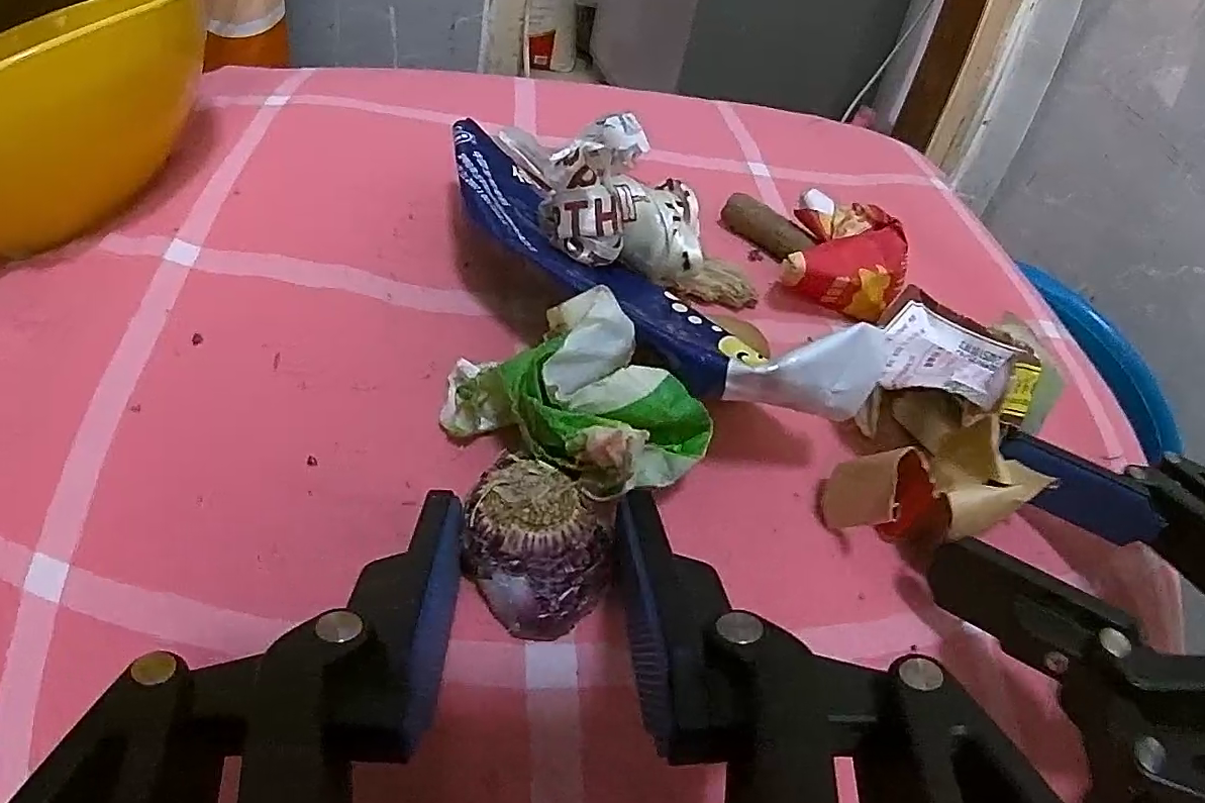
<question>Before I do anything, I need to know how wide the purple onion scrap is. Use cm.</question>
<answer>3.1cm.</answer>
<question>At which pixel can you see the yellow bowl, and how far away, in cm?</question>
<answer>35,131, 12.0cm</answer>
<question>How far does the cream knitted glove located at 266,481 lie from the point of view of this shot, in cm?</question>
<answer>Not in frame.</answer>
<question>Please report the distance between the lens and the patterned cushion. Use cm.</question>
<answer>Not found.</answer>
